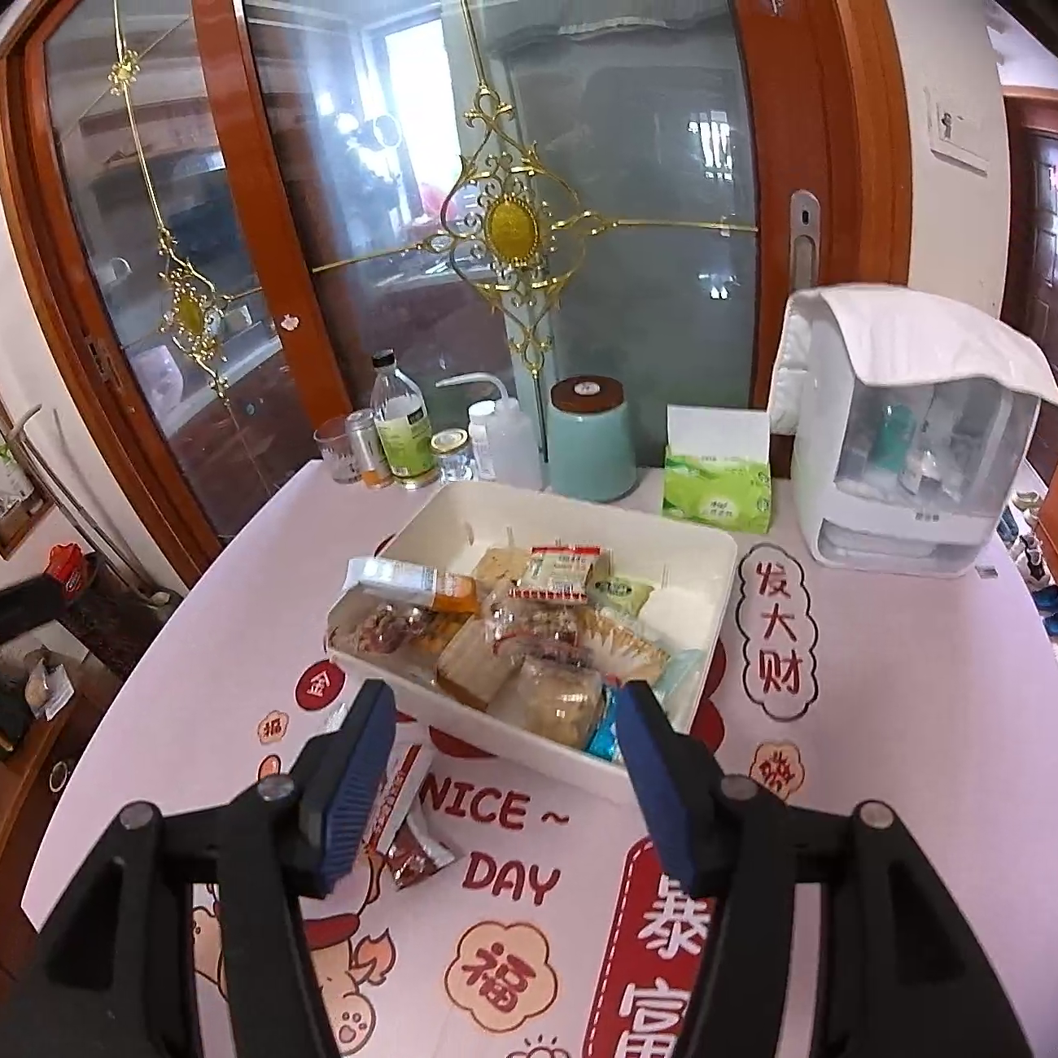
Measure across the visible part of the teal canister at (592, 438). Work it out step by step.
Real size: about 9.8 cm
Edge pixels: (548, 440), (631, 438)
Size in pixels = sqrt((631 - 548)^2 + (440 - 438)^2) = 83 px
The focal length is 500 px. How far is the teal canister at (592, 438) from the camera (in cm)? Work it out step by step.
Distance = focal length * real size / size in pixels = 500 * 9.8 / 83 = 59.0 cm
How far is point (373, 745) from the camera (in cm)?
10.0
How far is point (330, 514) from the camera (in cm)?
68.8
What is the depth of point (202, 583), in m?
0.628
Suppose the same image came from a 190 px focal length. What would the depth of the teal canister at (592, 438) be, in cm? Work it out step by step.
Distance = focal length * real size / size in pixels = 190 * 9.8 / 83 = 22.4 cm
